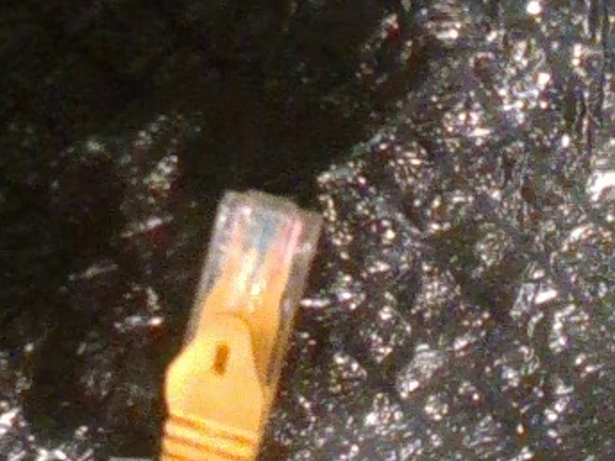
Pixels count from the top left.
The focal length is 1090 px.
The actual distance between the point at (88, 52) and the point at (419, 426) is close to 8 cm.
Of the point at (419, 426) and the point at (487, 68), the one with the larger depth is the point at (419, 426).
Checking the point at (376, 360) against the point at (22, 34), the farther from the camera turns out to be the point at (376, 360).
